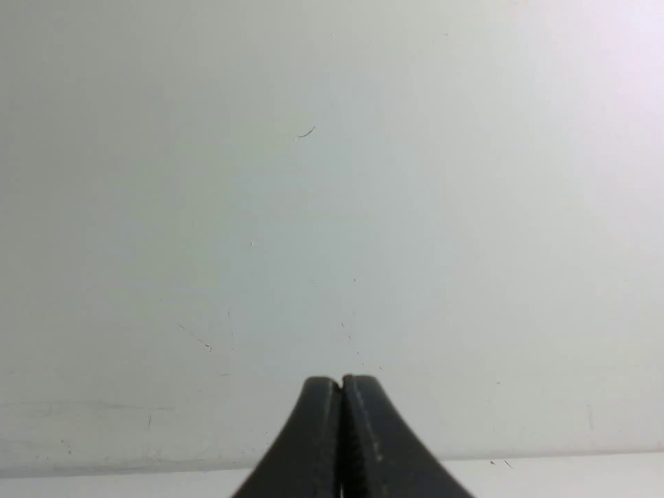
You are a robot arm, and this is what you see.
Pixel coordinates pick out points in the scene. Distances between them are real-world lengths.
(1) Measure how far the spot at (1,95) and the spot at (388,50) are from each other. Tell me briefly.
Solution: That's roughly 515 mm.
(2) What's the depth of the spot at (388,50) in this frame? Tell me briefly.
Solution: 744 mm from the camera.
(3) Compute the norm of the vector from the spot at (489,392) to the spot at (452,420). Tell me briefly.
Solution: Close to 61 mm.
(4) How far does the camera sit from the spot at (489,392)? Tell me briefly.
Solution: Roughly 803 mm.
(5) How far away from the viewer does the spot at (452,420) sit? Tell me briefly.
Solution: Looks like 818 mm.
